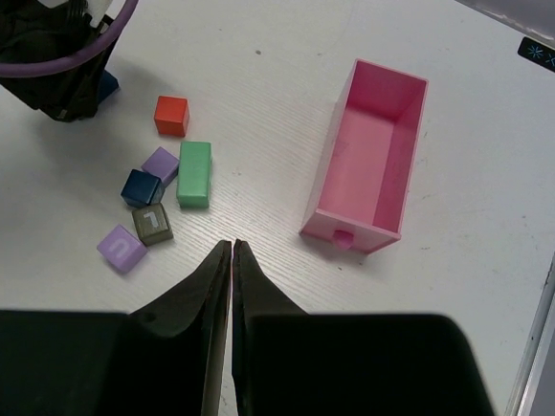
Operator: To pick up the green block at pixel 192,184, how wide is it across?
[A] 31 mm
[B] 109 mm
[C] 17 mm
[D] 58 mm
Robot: A
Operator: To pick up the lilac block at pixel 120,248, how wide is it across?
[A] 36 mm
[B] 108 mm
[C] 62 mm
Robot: A
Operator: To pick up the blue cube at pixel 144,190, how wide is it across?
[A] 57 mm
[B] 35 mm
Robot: B
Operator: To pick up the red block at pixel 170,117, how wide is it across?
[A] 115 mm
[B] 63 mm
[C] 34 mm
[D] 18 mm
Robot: C
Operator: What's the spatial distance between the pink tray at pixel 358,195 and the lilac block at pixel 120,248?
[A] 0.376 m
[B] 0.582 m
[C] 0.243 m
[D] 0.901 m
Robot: C
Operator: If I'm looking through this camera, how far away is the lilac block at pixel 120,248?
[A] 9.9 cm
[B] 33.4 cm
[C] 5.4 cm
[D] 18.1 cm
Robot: B
